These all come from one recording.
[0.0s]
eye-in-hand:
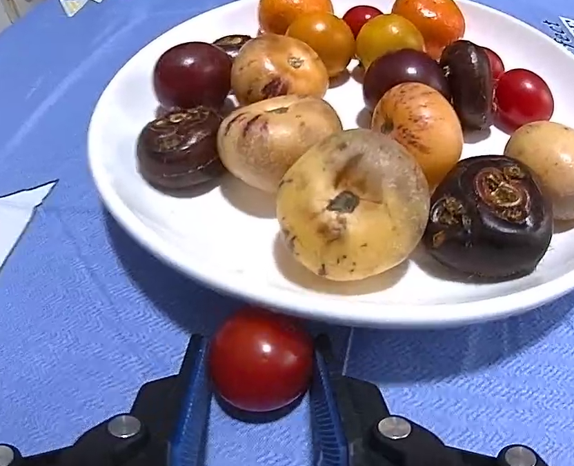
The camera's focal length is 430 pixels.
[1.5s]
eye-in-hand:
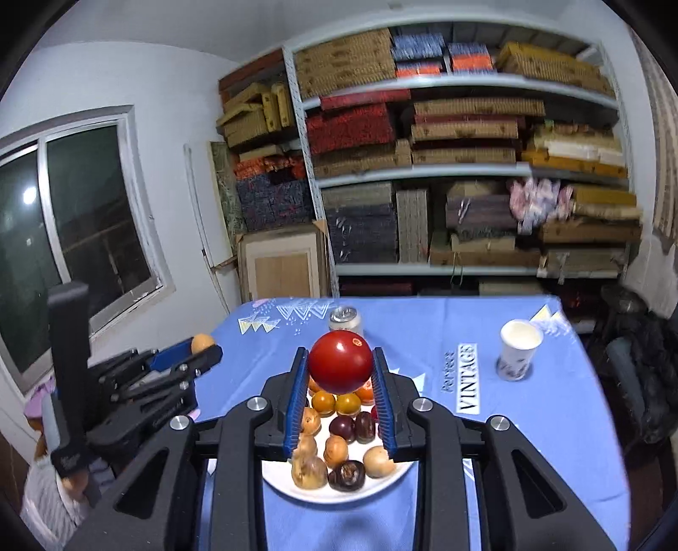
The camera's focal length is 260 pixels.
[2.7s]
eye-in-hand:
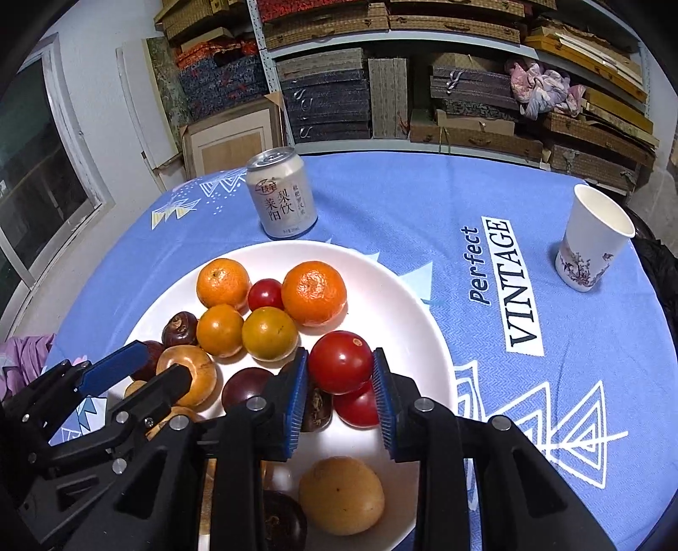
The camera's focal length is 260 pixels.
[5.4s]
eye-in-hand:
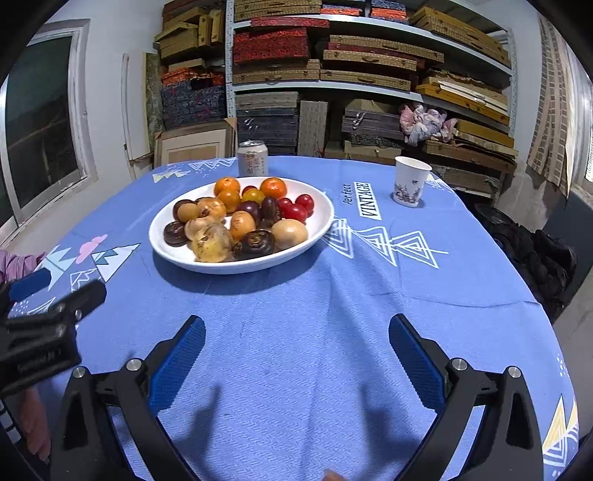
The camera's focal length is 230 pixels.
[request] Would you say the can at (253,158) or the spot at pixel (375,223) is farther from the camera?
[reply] the can at (253,158)
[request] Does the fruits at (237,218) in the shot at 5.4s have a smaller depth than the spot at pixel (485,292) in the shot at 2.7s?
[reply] no
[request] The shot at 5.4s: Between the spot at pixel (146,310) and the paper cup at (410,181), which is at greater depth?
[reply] the paper cup at (410,181)
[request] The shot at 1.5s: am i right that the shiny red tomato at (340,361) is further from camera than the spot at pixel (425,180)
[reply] no
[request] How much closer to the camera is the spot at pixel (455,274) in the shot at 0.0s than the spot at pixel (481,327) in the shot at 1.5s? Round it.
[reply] 37 cm
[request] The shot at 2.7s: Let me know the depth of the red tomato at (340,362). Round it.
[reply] ~11 cm
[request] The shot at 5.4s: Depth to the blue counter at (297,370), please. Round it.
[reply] ~16 cm
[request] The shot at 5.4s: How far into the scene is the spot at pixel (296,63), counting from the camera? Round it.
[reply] ~98 cm
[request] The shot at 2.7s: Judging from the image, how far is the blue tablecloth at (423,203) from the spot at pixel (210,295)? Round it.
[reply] ~25 cm
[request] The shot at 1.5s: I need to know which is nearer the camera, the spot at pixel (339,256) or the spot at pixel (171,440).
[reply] the spot at pixel (171,440)
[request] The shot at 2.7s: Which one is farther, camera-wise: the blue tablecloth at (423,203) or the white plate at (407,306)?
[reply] the blue tablecloth
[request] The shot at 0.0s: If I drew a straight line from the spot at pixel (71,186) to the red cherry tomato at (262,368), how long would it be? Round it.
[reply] ~15 cm
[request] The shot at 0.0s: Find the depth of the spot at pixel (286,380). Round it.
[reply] ~11 cm
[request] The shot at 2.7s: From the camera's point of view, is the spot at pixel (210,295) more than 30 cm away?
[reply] no
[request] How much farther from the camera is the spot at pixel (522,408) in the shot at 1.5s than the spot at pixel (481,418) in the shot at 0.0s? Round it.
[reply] 18 cm
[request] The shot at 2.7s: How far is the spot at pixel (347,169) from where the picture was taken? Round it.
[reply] ~36 cm
